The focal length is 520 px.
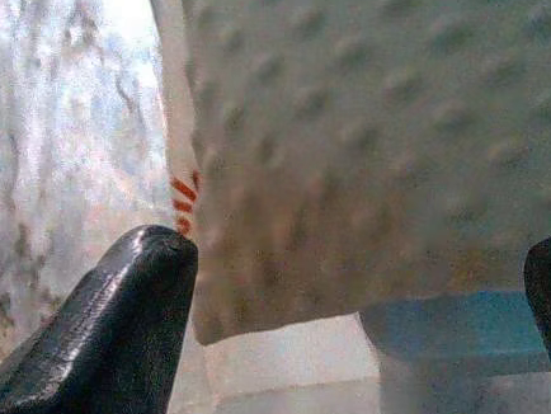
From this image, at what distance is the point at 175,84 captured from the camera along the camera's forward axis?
17.8 centimetres

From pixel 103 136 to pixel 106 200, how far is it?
10.4cm

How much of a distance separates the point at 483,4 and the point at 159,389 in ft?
0.38

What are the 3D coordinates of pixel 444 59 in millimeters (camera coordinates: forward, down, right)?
(131, -38, 44)

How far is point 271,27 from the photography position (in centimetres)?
15.3

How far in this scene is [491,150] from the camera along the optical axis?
126mm

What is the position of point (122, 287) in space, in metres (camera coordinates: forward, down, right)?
(0.076, 0.012, -0.022)

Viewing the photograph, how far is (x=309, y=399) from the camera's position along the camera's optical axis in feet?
1.65

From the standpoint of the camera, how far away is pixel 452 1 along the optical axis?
0.13 m

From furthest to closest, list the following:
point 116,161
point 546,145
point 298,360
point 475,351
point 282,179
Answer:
point 116,161 > point 298,360 > point 475,351 > point 282,179 > point 546,145

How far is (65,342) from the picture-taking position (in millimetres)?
65

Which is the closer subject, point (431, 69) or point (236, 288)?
point (431, 69)

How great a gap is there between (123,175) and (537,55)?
0.66 meters

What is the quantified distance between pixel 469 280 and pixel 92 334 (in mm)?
99

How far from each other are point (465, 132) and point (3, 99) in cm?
88.1

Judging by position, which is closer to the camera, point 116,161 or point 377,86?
point 377,86

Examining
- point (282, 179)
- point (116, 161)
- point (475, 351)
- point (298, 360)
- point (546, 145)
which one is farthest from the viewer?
point (116, 161)

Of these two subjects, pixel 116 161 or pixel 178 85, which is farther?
pixel 116 161

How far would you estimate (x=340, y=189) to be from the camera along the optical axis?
0.14 meters

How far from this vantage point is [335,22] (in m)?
0.14

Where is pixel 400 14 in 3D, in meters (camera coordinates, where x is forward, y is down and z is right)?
(0.136, -0.051, 0.033)

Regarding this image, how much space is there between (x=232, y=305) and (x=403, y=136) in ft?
0.24

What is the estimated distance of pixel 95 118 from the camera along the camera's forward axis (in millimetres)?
784
